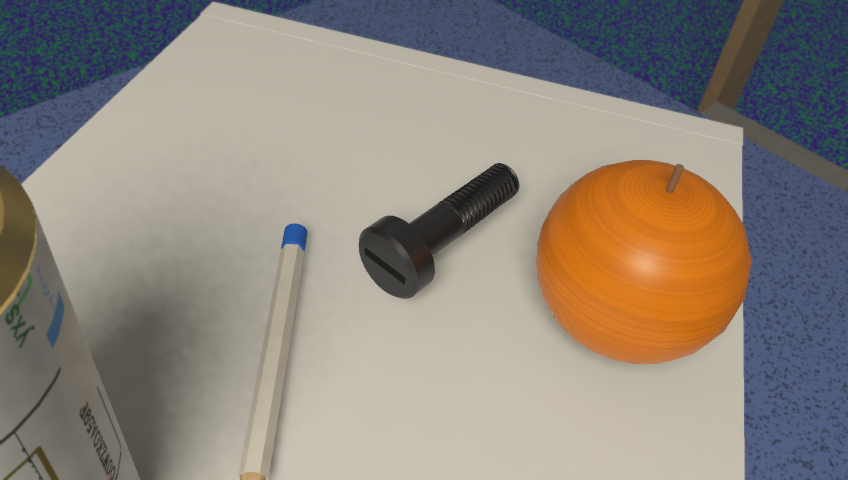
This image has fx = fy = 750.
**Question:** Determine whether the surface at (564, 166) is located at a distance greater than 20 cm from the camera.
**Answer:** yes

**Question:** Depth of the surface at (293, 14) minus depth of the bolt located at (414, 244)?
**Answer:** 77 cm

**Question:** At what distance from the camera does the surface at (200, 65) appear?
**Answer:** 38 cm

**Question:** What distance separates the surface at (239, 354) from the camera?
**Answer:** 26 cm

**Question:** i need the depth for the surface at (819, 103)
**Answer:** 240 cm

